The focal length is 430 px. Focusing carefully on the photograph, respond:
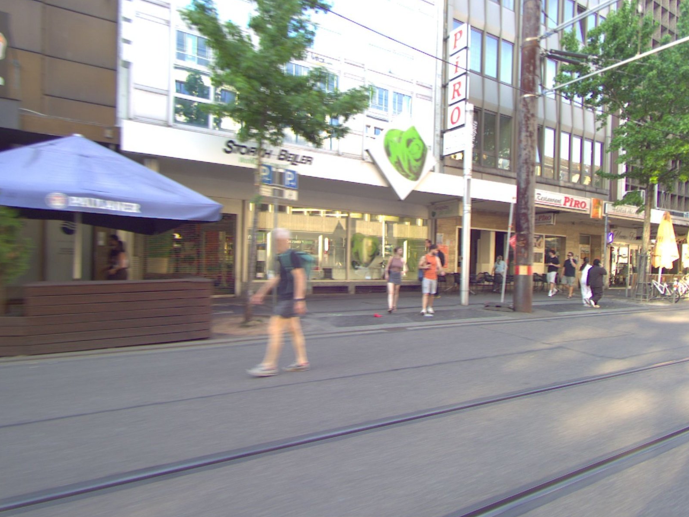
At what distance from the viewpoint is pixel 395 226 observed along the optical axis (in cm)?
1695

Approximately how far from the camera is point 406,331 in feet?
26.5

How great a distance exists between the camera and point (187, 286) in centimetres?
709

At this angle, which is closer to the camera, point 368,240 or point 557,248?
point 368,240

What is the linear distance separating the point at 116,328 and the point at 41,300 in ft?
3.38

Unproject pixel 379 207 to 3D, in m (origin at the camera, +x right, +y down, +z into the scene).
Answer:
(1.29, -1.81, 15.53)

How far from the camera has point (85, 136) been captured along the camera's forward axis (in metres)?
7.84

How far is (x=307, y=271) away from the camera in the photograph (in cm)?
544

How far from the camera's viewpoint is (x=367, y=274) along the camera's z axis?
1539cm

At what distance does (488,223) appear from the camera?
1806cm

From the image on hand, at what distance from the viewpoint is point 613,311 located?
12143 millimetres

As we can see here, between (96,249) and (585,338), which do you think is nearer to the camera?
(585,338)

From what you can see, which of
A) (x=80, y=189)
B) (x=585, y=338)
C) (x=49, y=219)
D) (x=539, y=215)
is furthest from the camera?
(x=539, y=215)

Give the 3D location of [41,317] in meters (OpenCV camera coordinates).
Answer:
(-4.26, 0.80, 6.02)

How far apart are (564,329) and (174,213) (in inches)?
318

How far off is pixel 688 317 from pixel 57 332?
1466cm

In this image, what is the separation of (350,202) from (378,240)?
2404 millimetres

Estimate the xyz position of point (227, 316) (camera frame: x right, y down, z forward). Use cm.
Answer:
(-252, 119, 918)

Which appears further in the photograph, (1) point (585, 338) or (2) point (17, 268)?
(1) point (585, 338)

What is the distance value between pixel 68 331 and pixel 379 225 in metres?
11.9

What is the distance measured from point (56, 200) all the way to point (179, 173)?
19.6 ft

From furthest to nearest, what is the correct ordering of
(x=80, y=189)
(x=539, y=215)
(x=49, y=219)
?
(x=539, y=215), (x=49, y=219), (x=80, y=189)

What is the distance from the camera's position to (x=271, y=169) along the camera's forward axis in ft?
31.7
